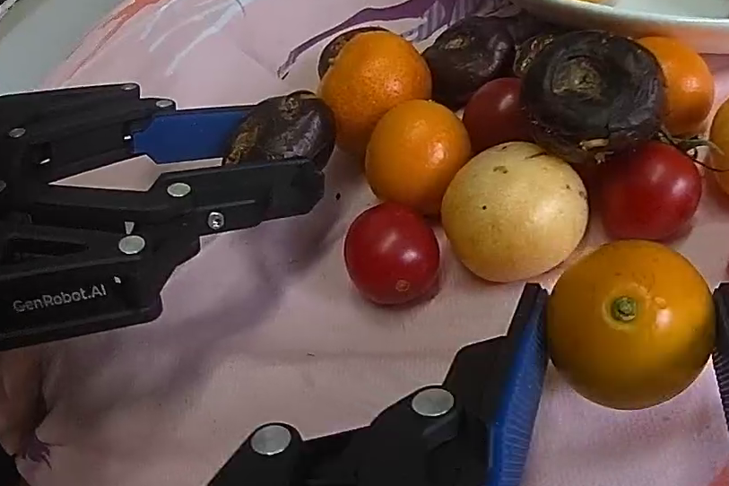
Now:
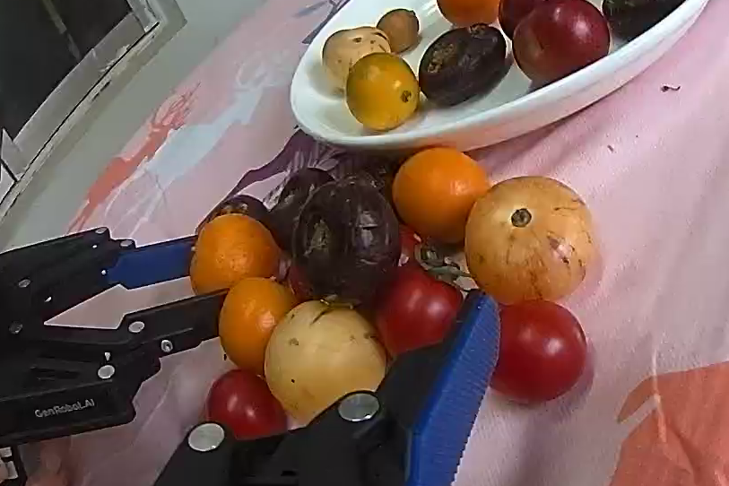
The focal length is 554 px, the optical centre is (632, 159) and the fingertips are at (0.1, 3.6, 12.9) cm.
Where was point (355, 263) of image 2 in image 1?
[635, 111]
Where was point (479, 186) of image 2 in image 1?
[709, 88]
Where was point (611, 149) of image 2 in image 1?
out of view
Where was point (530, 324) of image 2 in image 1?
out of view
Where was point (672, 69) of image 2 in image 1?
out of view
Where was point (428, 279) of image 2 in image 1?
[678, 156]
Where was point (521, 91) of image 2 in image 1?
[725, 13]
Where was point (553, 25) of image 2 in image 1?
out of view
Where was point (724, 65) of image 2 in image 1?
out of view
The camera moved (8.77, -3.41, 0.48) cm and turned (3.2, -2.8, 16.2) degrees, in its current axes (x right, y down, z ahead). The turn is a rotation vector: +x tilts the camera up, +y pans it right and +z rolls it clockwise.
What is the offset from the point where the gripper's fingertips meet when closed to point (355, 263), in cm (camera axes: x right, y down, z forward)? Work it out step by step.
Same point in image 1: (635, 111)
Lens distortion: too large to triangulate
Estimated depth ≈ 14.6 cm
Right of the camera ≈ -8.1 cm
Down from the camera ≈ 3.0 cm
Offset = (right, down, depth) − fingertips = (-8.1, 3.0, 14.6) − (0.1, 3.6, 12.9) = (-8.2, -0.6, 1.7) cm
Would closing now pinch that exact spot? no
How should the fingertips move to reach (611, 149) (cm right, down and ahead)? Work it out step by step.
Same point in image 1: out of view, so can't triangulate
Estimated depth ≈ 21.7 cm
Right of the camera = (x − centre x) × depth / focal length = (611 − 632) × 21.7 / 554 = -0.8 cm
Down from the camera = (y − centre y) × depth / focal length = (149 − 159) × 21.7 / 554 = -0.4 cm
Offset = (right, down, depth) − fingertips = (-0.8, -0.4, 21.7) − (0.1, 3.6, 12.9) = (-0.9, -4.0, 8.8) cm
Would closing now pinch that exact spot? no
